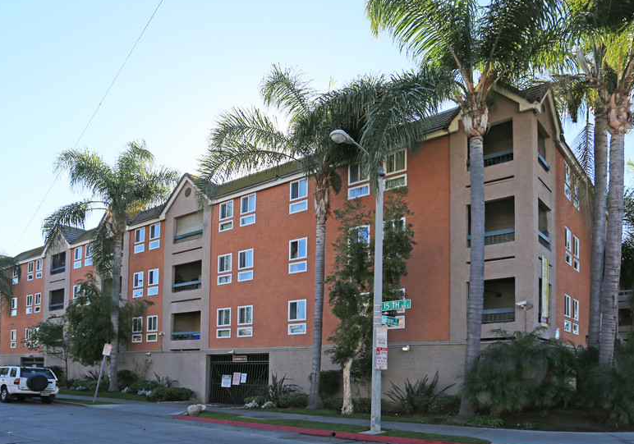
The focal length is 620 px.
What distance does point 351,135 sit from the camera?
2264 cm

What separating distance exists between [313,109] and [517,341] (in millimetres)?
10964

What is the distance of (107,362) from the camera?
37149 mm

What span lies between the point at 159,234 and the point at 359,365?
18.5 meters

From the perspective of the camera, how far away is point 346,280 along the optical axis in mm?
21446

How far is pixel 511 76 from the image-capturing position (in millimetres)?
19102

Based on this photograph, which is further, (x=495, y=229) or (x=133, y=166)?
(x=133, y=166)

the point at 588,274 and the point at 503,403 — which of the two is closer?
the point at 503,403

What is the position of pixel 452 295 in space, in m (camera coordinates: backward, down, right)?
(-21.60, 2.58, 4.80)

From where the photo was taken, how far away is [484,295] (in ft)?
75.3

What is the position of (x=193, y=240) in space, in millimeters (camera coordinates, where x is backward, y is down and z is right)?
(-34032, 1045, -6744)

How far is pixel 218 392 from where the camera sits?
30.9 metres

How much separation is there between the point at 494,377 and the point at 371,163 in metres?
6.98

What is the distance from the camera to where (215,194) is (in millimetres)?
31776

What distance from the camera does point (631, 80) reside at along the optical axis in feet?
61.9

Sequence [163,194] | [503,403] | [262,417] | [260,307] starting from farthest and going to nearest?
[163,194] > [260,307] > [262,417] > [503,403]

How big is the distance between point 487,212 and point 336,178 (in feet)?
19.3

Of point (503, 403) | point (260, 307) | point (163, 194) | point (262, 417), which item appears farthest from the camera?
point (163, 194)

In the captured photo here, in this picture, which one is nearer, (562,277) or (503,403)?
(503,403)

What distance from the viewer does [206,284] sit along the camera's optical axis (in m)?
32.5

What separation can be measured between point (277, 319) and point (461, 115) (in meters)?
12.7

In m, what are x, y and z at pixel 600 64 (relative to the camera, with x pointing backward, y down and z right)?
(-19.85, -5.08, 9.14)

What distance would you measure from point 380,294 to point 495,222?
29.4 ft
